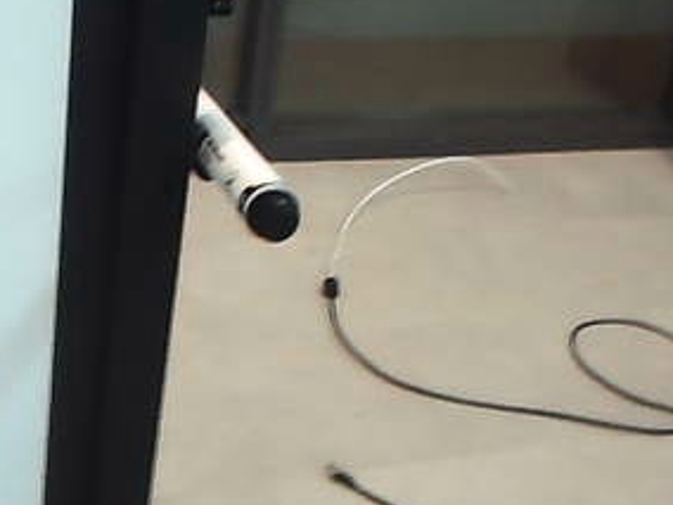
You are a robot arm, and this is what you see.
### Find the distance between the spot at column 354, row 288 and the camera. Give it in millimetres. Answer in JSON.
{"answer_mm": 1919}

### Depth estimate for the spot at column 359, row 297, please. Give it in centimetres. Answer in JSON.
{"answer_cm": 189.8}

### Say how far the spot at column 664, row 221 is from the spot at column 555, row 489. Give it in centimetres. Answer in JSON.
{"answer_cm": 102.5}

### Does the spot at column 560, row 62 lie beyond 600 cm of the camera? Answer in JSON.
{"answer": false}

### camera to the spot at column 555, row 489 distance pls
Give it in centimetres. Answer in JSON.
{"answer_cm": 153.5}

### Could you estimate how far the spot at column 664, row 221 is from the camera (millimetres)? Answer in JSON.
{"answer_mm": 2391}

